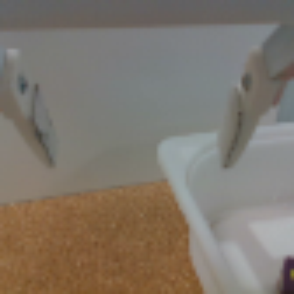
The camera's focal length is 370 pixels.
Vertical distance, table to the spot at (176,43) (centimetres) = 17.1
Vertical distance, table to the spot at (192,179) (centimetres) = 7.6
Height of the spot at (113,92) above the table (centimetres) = 12.3
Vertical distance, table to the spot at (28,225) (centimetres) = 0.0
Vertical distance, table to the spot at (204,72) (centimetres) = 13.4
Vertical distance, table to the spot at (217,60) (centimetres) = 14.7
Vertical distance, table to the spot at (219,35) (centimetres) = 17.5
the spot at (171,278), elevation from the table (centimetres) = 0.0
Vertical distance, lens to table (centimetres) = 30.2
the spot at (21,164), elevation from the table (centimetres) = 4.9
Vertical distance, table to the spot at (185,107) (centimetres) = 9.4
